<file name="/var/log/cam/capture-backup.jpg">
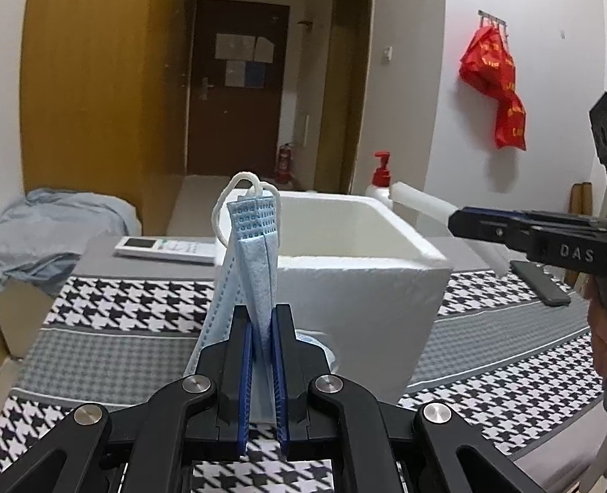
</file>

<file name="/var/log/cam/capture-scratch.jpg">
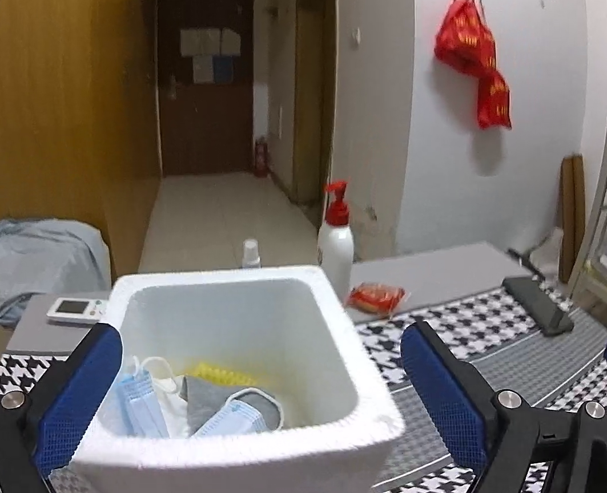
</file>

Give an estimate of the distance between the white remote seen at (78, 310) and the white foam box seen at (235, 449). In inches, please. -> Roughly 16.3 inches
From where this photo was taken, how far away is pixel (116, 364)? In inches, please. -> Roughly 3.9 inches
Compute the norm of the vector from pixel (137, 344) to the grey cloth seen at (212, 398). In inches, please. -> Roughly 3.3 inches
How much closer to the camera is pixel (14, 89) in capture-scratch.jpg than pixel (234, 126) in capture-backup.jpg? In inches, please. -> 112.4 inches
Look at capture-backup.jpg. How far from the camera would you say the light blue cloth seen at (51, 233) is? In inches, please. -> Roughly 39.8 inches
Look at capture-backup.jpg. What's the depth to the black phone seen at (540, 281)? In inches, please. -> Roughly 23.4 inches
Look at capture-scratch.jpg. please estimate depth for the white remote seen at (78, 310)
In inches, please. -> Roughly 17.0 inches
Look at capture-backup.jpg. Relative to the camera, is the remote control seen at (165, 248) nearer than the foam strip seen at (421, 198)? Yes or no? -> No
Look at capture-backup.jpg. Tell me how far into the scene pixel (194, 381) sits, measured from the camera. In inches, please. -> Roughly 3.2 inches
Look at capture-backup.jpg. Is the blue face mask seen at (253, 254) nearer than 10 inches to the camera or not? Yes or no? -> Yes
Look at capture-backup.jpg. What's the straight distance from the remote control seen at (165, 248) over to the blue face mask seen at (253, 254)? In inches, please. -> Roughly 18.8 inches
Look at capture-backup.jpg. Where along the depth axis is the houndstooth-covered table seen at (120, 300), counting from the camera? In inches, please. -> Roughly 16.3 inches
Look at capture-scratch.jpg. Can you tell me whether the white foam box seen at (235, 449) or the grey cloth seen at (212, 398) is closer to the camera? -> The white foam box
